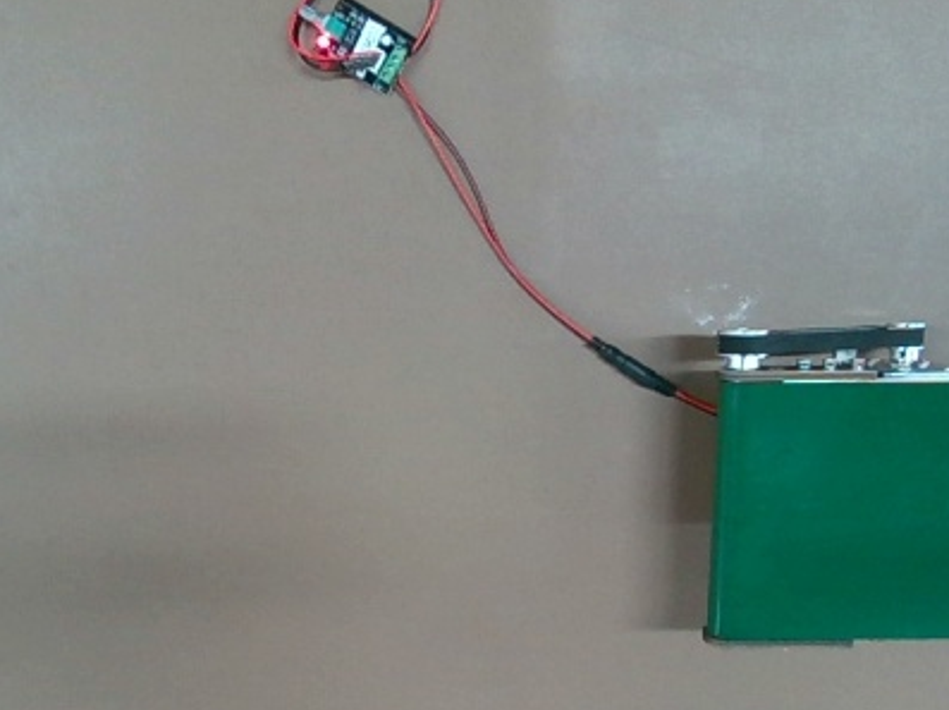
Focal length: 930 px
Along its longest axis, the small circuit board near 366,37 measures 4.9 centimetres.
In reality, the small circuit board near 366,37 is 3.4 centimetres wide.
